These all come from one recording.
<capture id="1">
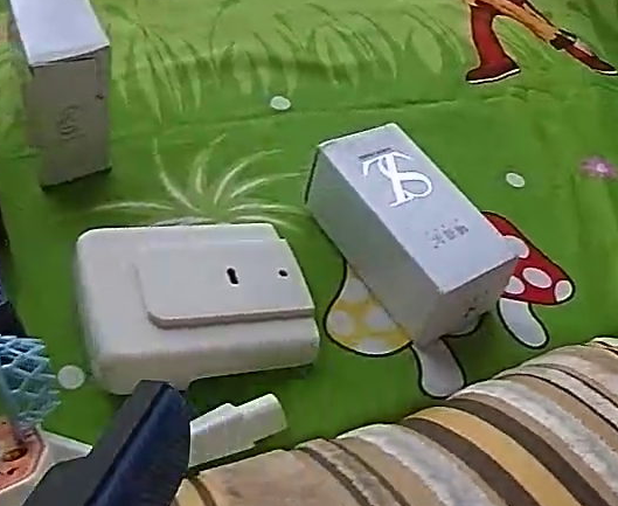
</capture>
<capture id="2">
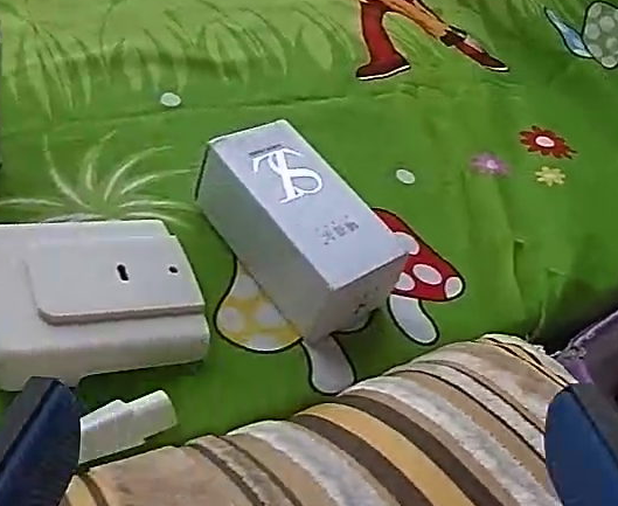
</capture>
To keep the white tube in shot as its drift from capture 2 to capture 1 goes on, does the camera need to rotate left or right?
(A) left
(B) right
(B)
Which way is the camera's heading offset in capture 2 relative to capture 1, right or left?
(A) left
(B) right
(B)
